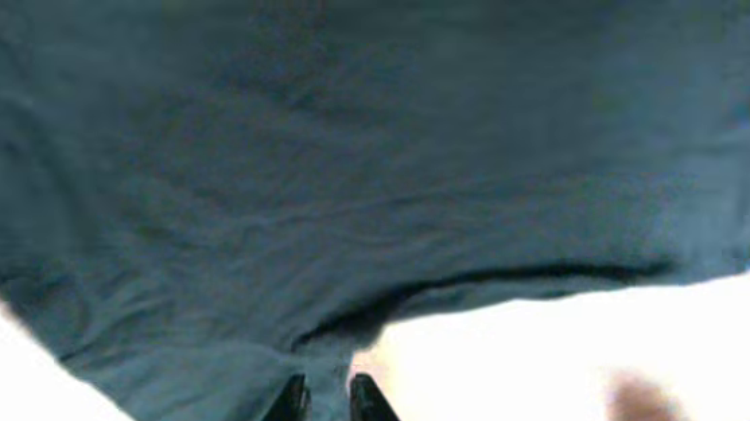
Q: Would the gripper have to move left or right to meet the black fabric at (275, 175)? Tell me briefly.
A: Left, no doubt.
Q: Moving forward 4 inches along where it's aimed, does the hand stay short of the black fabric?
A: yes
